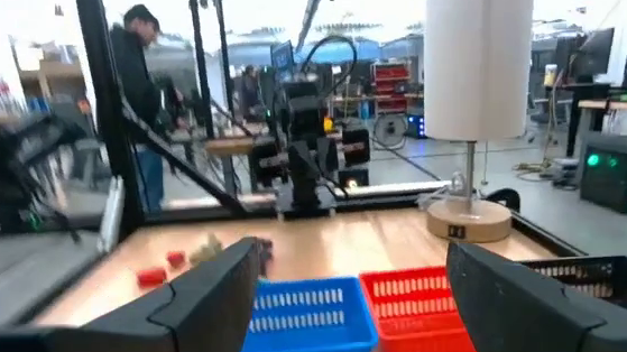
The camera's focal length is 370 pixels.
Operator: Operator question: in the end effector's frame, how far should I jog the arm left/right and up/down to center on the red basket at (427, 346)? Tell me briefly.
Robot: You'd move 7.8cm to the right and 17.1cm down.
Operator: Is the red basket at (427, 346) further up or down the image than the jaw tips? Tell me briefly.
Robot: The red basket at (427, 346) is further down in the image.
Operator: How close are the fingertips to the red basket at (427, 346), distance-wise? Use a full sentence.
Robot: Measured from the fingertips, the red basket at (427, 346) is 23.7cm away.
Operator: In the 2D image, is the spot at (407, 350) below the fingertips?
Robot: Yes.
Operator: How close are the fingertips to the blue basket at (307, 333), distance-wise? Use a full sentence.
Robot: Measured from the fingertips, the blue basket at (307, 333) is 31.2cm away.
